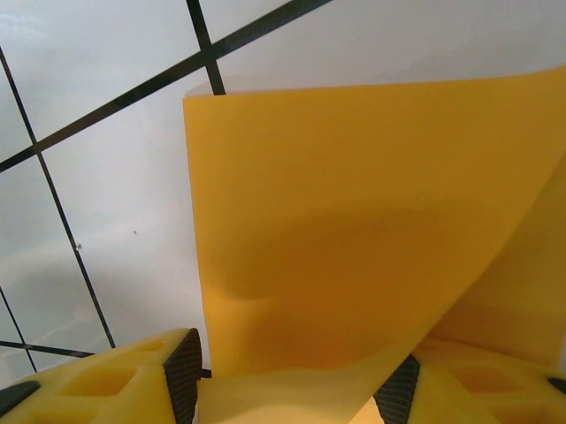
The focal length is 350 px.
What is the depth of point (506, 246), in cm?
6.8
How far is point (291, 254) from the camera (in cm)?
9.2
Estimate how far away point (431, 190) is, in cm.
7.2
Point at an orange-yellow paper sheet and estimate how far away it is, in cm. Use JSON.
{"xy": [352, 207], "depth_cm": 8.0}
